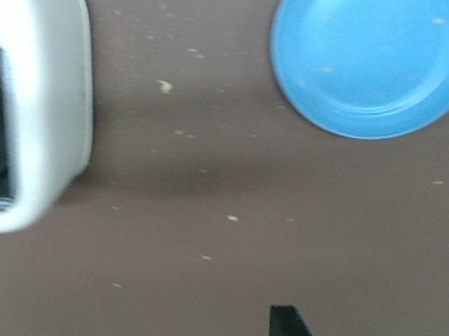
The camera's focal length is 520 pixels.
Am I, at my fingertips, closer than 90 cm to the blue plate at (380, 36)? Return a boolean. true
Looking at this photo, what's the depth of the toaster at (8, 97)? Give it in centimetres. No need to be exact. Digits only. 41
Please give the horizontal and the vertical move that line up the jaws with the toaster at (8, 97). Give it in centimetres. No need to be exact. 10 left; 6 up
